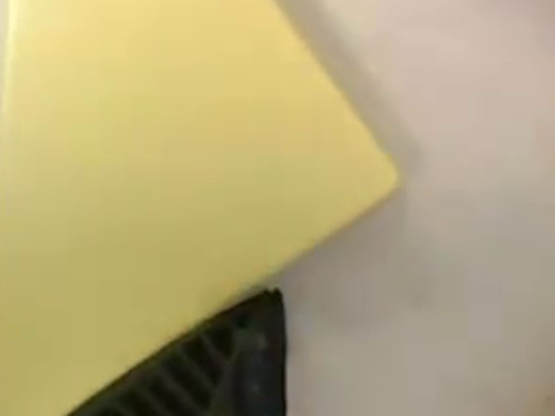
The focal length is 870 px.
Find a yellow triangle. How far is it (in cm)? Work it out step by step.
Position in the image: (184, 151)
Edges: (5, 91), (353, 114)
Span in pixels = √((353 − 5)² + (114 − 91)²) = 349 px
Actual span ≈ 4.1 cm
Depth = focal length × actual span ÷ span in pixels = 870 × 4.1 ÷ 349 = 10.2 cm
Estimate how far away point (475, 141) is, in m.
0.113
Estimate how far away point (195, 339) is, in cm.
10.5
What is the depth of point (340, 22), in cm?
10.5
